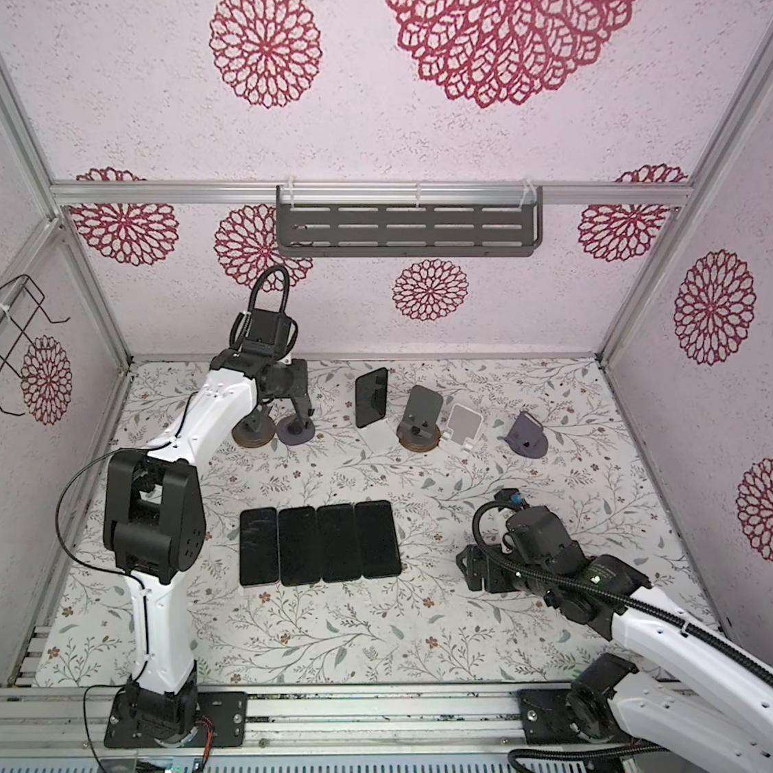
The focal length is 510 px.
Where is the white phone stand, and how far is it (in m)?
(381, 439), 1.085 m
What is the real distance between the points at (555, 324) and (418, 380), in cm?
36.1
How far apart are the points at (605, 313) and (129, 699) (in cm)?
120.0
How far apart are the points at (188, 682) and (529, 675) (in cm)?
51.3
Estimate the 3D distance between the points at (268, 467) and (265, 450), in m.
0.040
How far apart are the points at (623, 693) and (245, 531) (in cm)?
62.2
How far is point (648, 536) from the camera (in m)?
0.954
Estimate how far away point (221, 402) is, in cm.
62.8
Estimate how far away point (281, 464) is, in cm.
105.1
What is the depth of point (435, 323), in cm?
122.6
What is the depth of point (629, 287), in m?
1.137
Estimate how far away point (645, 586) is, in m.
0.564
